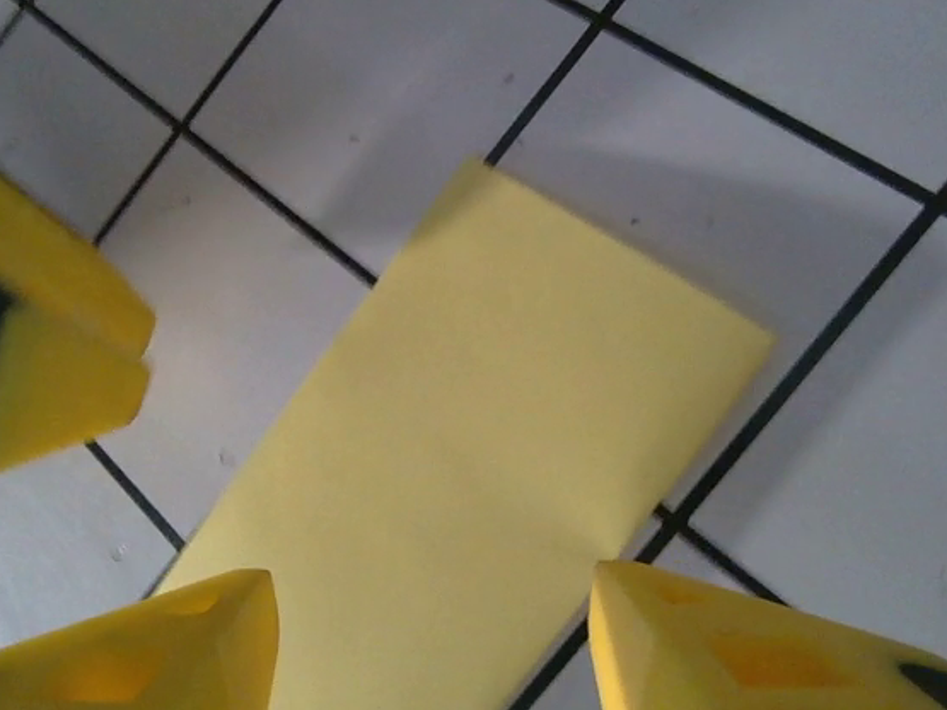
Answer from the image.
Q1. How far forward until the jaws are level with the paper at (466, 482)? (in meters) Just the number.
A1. 0.081

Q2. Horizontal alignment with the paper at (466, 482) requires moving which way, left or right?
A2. right

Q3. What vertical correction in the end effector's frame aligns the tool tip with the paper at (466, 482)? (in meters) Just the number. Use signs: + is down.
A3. 0.041

